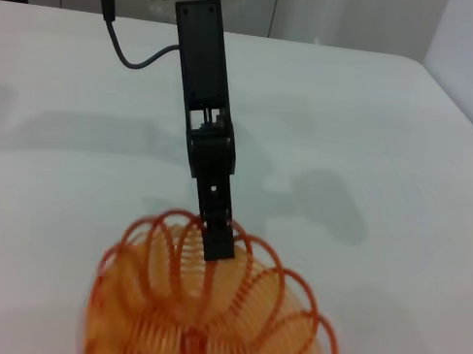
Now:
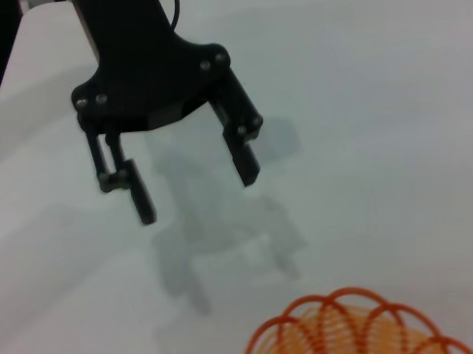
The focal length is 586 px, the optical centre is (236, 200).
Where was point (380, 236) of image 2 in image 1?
[252, 210]
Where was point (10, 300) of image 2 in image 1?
out of view
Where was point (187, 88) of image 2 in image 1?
moved
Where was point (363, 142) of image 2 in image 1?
[250, 143]
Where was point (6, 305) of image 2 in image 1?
out of view
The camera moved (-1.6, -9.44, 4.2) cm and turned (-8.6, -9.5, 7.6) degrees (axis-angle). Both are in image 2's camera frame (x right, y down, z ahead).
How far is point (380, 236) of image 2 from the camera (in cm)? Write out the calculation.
Match in image 1: (252, 210)
Lens distortion: small
With the camera's turn undone = (252, 210) rotated by (8.6, 9.5, -7.6) degrees = (346, 112)
Parallax in y = 112 - 236 = -124 px
Pixels from centre = 112 - 200 = -88 px
Depth = (focal length * move down - pixels from centre * move ahead) / parallax = (586 * (-9.44) - (-88) * 4.2) / (-124) = (-5531.84 - (-369.6)) / (-124) = -5162.24 / (-124) = 41.6 cm
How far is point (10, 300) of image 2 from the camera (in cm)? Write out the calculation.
Match in image 1: out of view, so can't triangulate
Depth by eye ~ 38.5 cm
